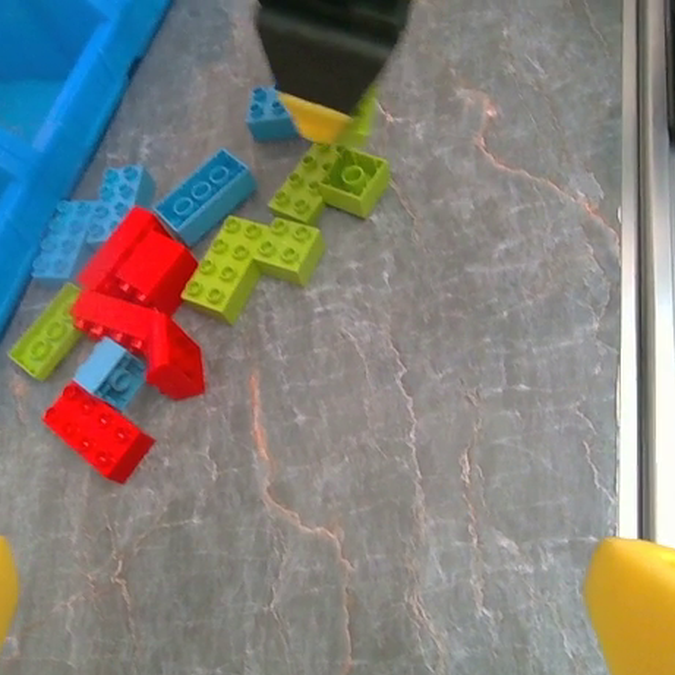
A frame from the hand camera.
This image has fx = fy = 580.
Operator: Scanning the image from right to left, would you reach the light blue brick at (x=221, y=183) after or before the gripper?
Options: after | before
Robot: after
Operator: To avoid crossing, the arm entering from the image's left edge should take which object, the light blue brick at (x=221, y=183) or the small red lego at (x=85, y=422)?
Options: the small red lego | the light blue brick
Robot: the small red lego
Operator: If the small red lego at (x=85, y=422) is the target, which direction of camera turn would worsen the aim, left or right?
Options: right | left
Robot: right
